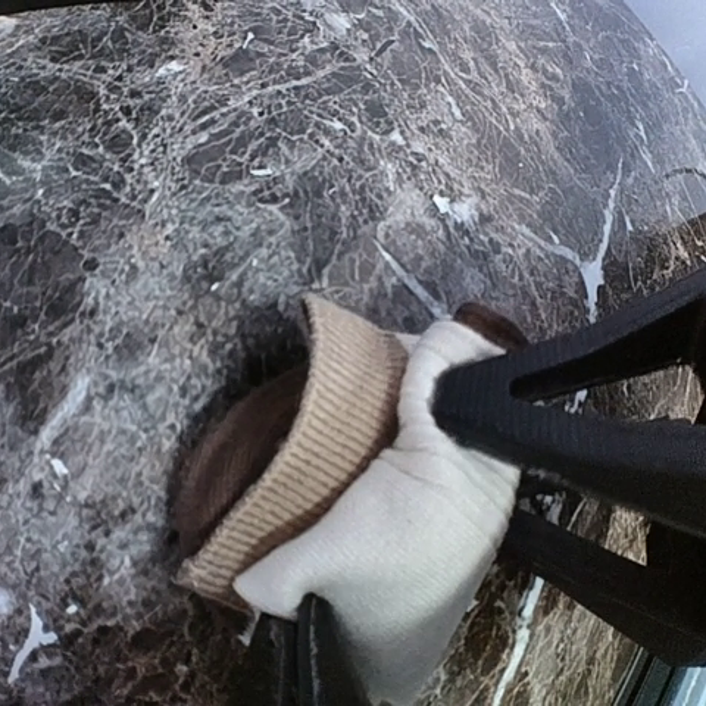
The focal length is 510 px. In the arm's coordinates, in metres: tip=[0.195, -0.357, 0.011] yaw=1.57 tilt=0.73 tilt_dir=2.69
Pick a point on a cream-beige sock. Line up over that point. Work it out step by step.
Cream-beige sock: at (415, 515)
Where the gripper would land: (277, 606)
Gap right in the picture ≈ 0.016 m
Gap up in the picture ≈ 0.021 m
Picture right, in the arm's axes = (cos(yaw), sin(yaw)) = (cos(1.57), sin(1.57)) = (0.001, 1.000)
Picture up, in the arm's axes = (-sin(yaw), cos(yaw)) = (-1.000, 0.001)
Move = gap right × picture right + gap up × picture up = 0.016 × (0.001, 1.000) + 0.021 × (-1.000, 0.001) = (-0.021, 0.016) m
Target = tip + move = (0.195, -0.357) + (-0.021, 0.016) = (0.174, -0.341) m
Length of the move = √((-0.021)² + 0.016²) = 0.026 m
Lined up before moving (within 0.02 m)? 0.026 ≥ 0.02, so no
